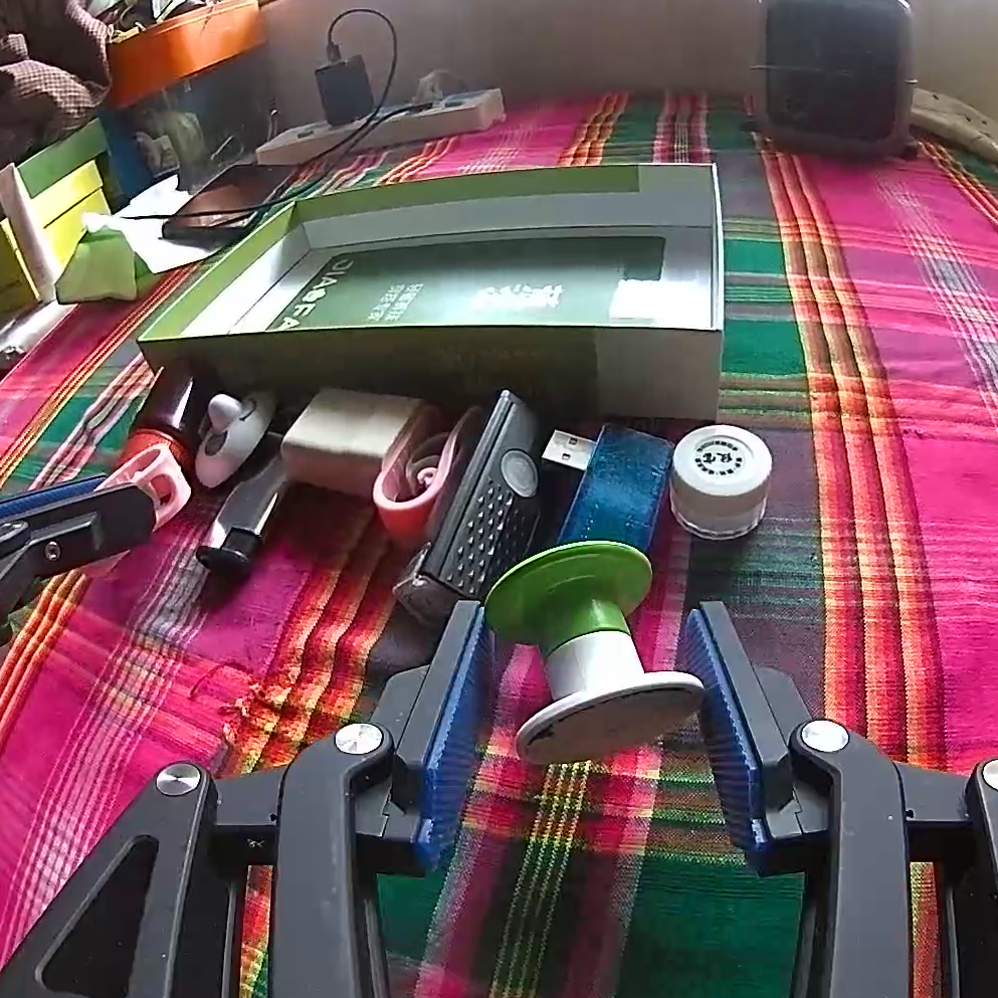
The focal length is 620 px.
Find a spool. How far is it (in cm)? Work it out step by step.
Location: (567, 599)
Endpoints: (553, 547), (620, 749)
Size in pixels = sqrt((620 - 553)^2 + (749 - 547)^2) = 213 px
True size ≈ 3.8 cm
Depth = focal length * true size / size in pixels = 620 * 3.8 / 213 = 11.1 cm
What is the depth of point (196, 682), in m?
0.15
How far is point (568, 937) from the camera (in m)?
0.10
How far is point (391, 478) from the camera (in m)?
0.17
